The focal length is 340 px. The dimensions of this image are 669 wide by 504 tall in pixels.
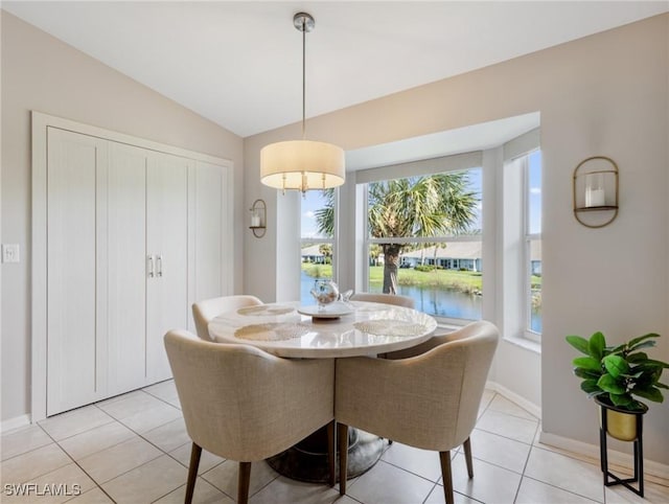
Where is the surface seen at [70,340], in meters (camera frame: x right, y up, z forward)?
(-1.93, -0.65, 2.48)

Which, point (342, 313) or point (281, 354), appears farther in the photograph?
point (342, 313)

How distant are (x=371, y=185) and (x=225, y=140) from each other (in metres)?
1.61

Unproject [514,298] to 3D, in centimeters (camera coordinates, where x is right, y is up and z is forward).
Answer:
(146, -38, 274)

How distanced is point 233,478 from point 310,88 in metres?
2.68

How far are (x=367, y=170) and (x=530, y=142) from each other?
5.11 feet

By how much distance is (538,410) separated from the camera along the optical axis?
92.8 inches

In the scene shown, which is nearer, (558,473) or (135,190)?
(558,473)

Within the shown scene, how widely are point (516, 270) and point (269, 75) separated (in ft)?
8.20

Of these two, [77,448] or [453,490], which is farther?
[77,448]

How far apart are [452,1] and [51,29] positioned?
260 centimetres

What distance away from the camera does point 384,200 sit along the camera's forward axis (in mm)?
3580

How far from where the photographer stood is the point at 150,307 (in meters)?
2.94

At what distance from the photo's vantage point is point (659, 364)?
5.02 feet

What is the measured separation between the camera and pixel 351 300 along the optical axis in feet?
8.78

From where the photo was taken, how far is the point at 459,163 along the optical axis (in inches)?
118

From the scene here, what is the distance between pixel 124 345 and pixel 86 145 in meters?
1.58

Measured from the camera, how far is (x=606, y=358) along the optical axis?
155cm

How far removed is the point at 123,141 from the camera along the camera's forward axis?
2729 mm

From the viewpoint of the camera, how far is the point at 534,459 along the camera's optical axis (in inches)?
74.2

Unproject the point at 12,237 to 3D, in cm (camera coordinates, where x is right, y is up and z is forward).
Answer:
(-211, 9, 222)

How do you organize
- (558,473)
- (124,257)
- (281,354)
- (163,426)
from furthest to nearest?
1. (124,257)
2. (163,426)
3. (558,473)
4. (281,354)

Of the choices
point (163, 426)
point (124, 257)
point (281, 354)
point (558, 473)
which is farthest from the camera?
point (124, 257)
